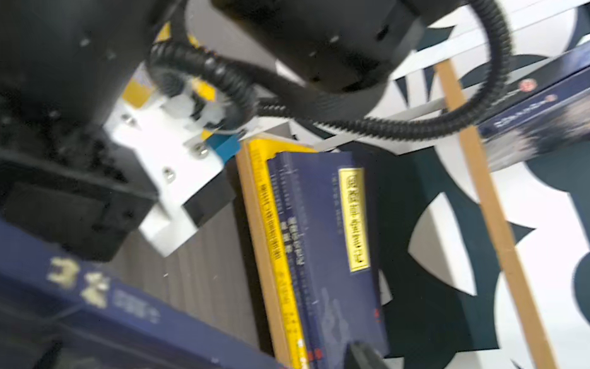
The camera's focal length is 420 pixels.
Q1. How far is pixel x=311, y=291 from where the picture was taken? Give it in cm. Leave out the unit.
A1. 36.0

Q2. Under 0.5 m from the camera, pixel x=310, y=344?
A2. Yes

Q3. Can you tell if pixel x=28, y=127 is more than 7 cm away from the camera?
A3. Yes

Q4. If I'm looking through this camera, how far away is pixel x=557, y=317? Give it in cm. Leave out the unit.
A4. 56.2

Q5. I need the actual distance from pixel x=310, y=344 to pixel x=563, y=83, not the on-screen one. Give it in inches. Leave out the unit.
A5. 9.9

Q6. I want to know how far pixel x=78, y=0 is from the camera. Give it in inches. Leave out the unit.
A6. 3.8

